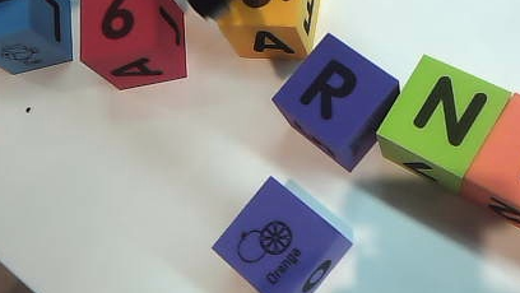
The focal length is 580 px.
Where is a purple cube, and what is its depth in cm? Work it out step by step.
Location: (337, 98)
Edges: (309, 138), (370, 62)
Size in pixels = sqrt((370 - 309)**2 + (138 - 62)**2) = 97 px
Physical size ~ 5.4 cm
Depth = focal length * physical size / size in pixels = 580 * 5.4 / 97 = 32.3 cm
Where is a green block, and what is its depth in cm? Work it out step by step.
Location: (444, 114)
Edges: (413, 170), (466, 72)
Size in pixels = sqrt((466 - 413)**2 + (170 - 72)**2) = 111 px
Physical size ~ 6.3 cm
Depth = focal length * physical size / size in pixels = 580 * 6.3 / 111 = 32.9 cm
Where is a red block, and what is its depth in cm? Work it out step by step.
Location: (133, 24)
Edges: (80, 35), (183, 29)
Size in pixels = sqrt((183 - 80)**2 + (35 - 29)**2) = 103 px
Physical size ~ 7.0 cm
Depth = focal length * physical size / size in pixels = 580 * 7.0 / 103 = 39.4 cm
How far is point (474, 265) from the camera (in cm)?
33.6
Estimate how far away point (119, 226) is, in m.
0.397
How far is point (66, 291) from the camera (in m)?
0.396
